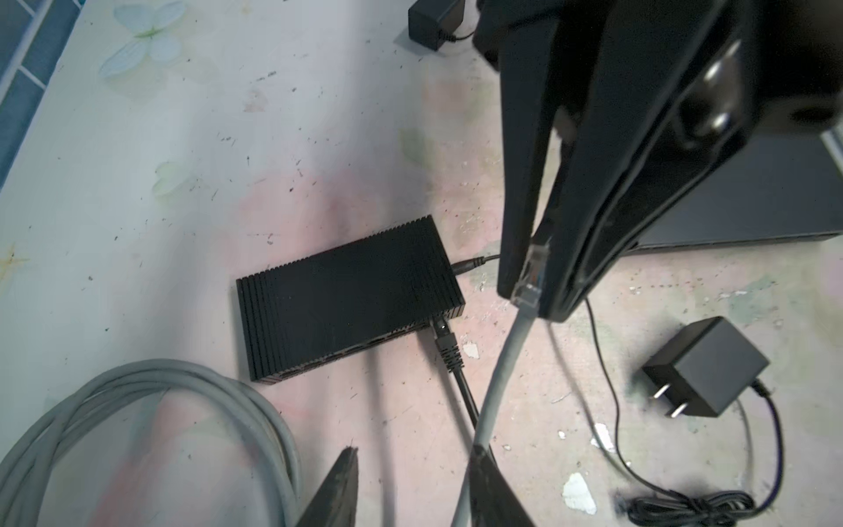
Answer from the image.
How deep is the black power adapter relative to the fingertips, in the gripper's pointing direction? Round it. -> 3 inches.
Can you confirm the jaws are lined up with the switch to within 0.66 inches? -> No.
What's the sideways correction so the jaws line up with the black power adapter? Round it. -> 7 inches right.
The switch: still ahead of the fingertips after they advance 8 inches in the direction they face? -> No.
